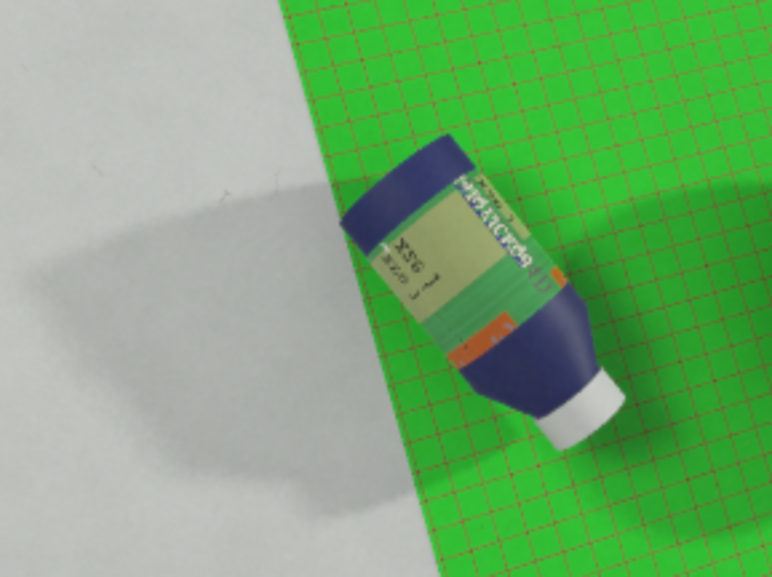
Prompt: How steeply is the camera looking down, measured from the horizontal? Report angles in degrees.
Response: 81 deg

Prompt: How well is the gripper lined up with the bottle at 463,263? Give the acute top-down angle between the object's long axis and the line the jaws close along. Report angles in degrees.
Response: 49 deg

